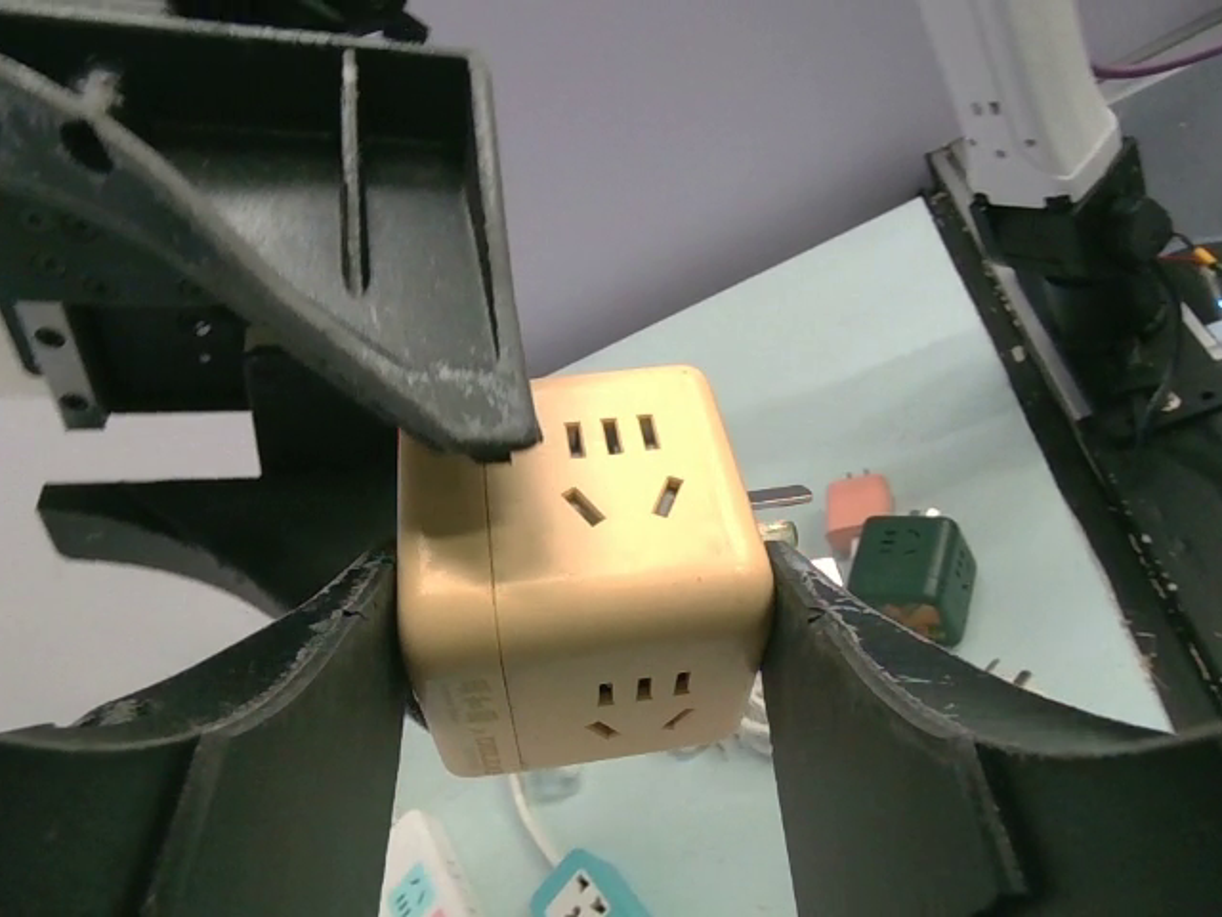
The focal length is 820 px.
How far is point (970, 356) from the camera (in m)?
0.61
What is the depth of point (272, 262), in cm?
12.7
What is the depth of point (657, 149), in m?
0.79
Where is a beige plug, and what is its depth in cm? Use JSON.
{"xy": [585, 577], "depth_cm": 12.1}
